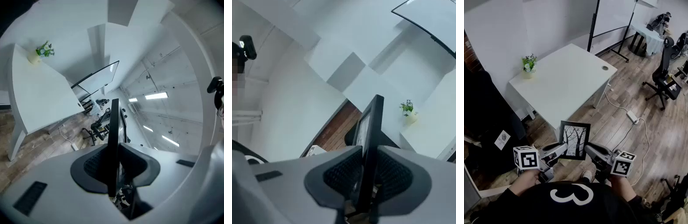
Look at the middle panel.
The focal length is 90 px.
[request] Need depth of the surface at (342, 91) from the camera. [inches] No need to be exact. Answer in a sentence.
[reply] The estimated depth of the surface at (342, 91) from the camera is 41 inches.
[request] Let me check the distance from the surface at (290, 153) to the table located at (452, 107). [inches] No need to be exact. Answer in a sentence.
[reply] Measured point to point, the surface at (290, 153) and the table located at (452, 107) are 83 inches apart.
[request] Need depth of the surface at (290, 153) from the camera. [inches] No need to be exact. Answer in a sentence.
[reply] The estimated depth of the surface at (290, 153) from the camera is 62 inches.
[request] Can you tell how far the surface at (331, 74) is from the camera (inches)? No need to be exact. Answer in a sentence.
[reply] The range from the camera to the surface at (331, 74) is 36 inches.
